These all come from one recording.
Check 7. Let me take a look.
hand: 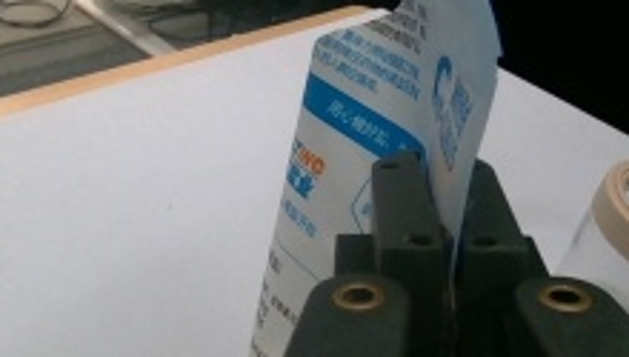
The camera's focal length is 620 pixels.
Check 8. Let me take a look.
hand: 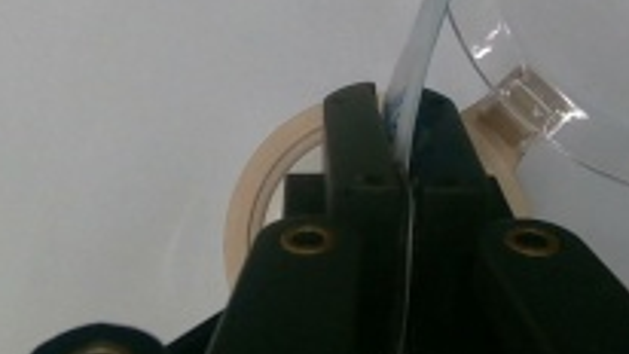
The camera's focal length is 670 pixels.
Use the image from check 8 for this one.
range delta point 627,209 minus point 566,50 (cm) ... 11.6
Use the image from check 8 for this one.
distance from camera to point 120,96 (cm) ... 27.7
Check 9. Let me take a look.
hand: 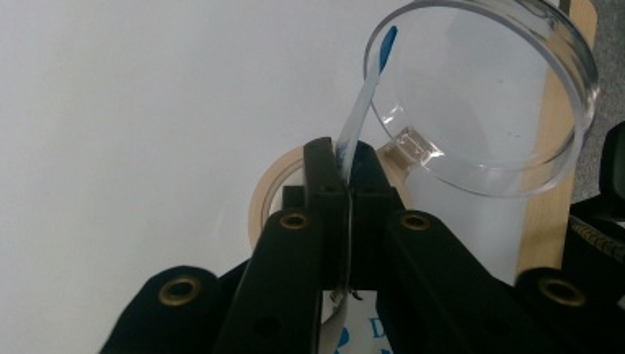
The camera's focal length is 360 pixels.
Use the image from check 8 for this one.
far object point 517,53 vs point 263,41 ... point 263,41
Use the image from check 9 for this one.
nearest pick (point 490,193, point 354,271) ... point 354,271
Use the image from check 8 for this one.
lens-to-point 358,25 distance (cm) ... 27.9
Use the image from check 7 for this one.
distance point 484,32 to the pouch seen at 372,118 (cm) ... 6.1
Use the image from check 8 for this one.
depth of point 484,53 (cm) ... 15.5
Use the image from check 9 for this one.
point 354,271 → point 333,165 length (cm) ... 3.0
